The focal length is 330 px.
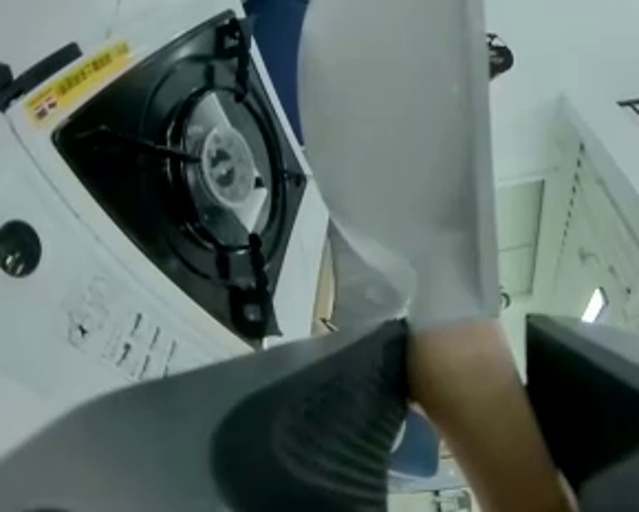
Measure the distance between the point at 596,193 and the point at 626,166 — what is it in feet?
3.486

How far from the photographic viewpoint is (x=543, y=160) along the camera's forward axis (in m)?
2.982

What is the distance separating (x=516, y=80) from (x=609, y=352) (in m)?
3.239

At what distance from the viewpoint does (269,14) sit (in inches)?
29.01

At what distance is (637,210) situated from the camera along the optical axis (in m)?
1.555

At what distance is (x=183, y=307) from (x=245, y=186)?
12.5 centimetres

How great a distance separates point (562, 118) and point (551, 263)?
2.819 meters

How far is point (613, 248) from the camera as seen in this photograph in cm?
237.1

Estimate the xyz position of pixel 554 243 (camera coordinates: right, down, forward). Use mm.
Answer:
(3329, -6, 4085)

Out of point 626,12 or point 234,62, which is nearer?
point 234,62

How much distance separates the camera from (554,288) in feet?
15.757

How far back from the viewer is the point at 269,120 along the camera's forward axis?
35.7 centimetres

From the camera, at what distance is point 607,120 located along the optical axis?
75.36 inches

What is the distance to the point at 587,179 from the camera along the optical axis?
2.663 metres

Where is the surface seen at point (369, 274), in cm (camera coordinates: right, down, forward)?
(17.3, 7.0, 124.2)

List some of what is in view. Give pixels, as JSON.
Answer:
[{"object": "white gas stove", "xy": [7, 246]}]
